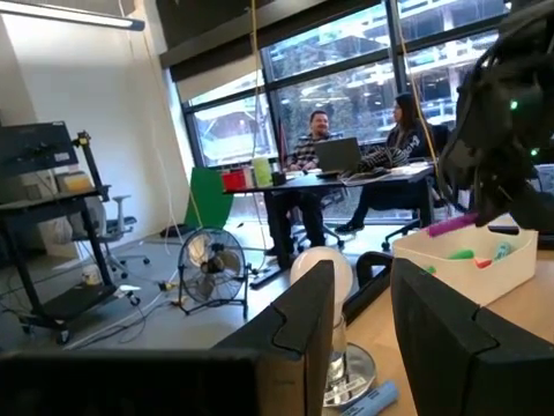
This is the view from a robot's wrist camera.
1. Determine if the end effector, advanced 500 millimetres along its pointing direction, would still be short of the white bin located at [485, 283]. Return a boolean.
False
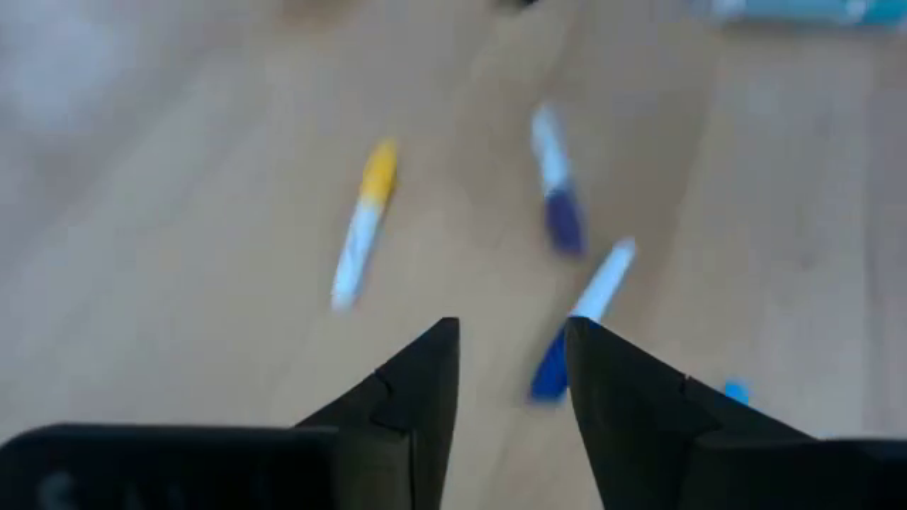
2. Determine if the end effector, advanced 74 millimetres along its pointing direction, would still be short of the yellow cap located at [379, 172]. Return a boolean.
True
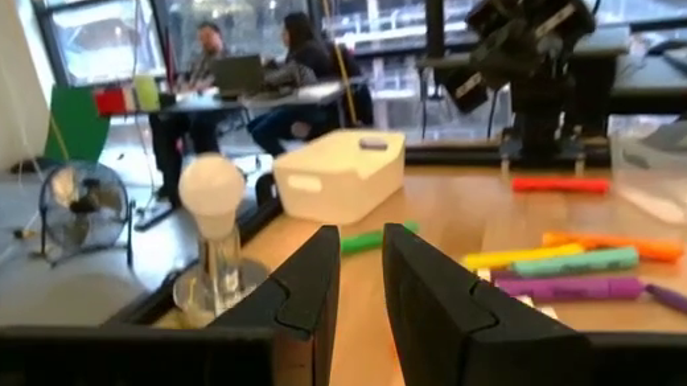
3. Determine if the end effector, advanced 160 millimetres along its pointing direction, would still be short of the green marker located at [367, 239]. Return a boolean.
True
